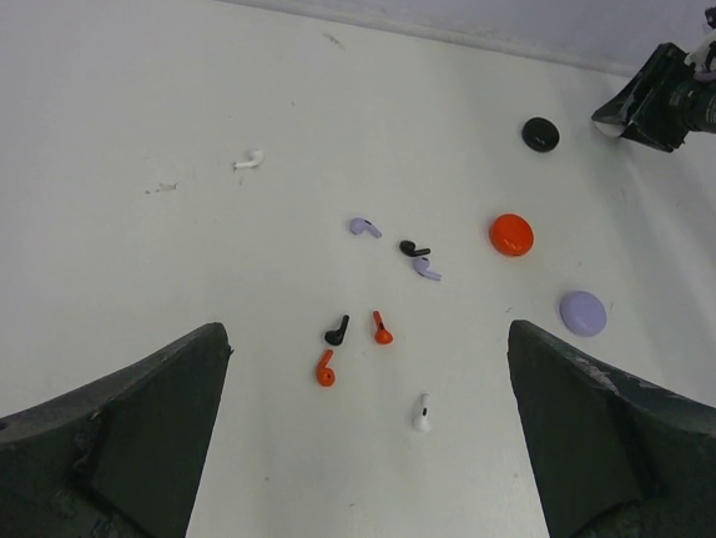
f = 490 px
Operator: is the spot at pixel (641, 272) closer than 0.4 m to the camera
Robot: No.
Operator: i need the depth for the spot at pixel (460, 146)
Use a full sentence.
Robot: The distance between the camera and the spot at pixel (460, 146) comes out to 0.581 m.
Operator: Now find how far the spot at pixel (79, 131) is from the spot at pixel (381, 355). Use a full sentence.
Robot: The segment joining the spot at pixel (381, 355) and the spot at pixel (79, 131) has a length of 0.341 m.
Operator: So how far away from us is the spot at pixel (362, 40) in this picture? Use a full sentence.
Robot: From the lens, the spot at pixel (362, 40) is about 0.614 m away.
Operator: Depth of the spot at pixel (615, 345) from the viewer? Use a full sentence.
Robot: The spot at pixel (615, 345) is at a depth of 0.517 m.
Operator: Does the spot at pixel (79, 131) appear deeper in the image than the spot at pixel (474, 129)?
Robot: No.
